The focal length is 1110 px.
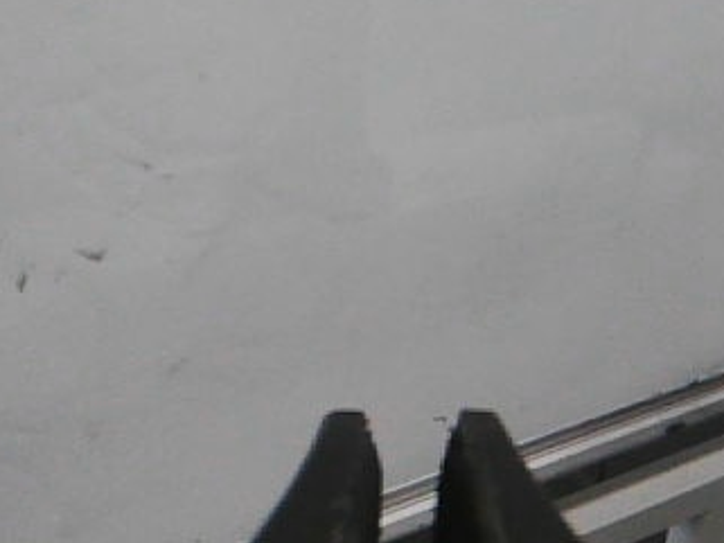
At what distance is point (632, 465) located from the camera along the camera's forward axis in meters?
0.443

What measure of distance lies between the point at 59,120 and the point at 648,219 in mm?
203

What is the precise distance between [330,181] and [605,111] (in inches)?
3.72

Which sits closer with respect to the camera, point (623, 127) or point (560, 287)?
point (623, 127)

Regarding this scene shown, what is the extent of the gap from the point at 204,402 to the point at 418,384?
74mm

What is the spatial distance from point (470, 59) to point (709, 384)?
0.198 m

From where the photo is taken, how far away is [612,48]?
1.081 feet

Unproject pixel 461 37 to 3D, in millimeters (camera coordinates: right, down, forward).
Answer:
(27, -65, 302)

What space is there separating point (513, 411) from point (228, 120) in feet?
0.541

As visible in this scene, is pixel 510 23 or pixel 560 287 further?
pixel 560 287

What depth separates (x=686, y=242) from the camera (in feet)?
1.280

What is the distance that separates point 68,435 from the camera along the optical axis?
310 mm

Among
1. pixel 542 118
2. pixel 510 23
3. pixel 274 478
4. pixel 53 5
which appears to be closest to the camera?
pixel 53 5

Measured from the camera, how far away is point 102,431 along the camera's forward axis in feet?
1.032

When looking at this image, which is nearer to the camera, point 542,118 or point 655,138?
point 542,118

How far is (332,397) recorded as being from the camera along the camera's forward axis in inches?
13.76

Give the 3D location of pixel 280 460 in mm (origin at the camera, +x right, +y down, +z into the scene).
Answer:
(-25, 58, 352)

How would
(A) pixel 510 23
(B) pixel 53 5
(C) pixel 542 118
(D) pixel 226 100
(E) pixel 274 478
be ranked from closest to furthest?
1. (B) pixel 53 5
2. (D) pixel 226 100
3. (A) pixel 510 23
4. (C) pixel 542 118
5. (E) pixel 274 478

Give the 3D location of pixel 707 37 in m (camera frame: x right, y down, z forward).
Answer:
(0.110, -0.075, 0.345)

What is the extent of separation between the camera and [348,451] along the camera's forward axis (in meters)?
0.102

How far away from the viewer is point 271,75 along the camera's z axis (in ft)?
0.926

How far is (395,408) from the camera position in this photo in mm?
364
